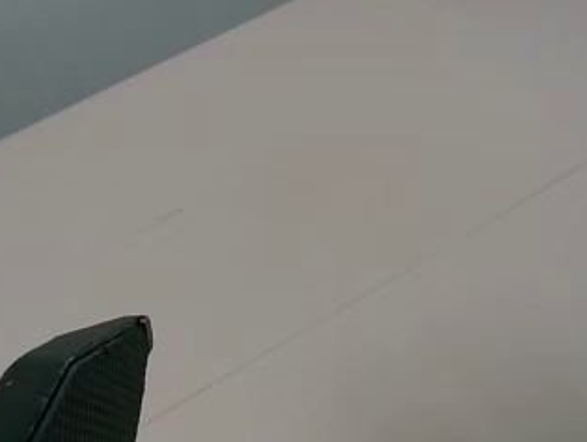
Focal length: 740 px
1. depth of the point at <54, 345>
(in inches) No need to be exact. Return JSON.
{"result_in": 3}
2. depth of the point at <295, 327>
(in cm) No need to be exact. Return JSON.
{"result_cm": 33}
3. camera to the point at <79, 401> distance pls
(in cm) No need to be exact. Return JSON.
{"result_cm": 8}
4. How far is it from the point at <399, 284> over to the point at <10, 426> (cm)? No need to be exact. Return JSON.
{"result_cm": 28}
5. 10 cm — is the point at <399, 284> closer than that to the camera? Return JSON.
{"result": false}
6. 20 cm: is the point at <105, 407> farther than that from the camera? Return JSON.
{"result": false}
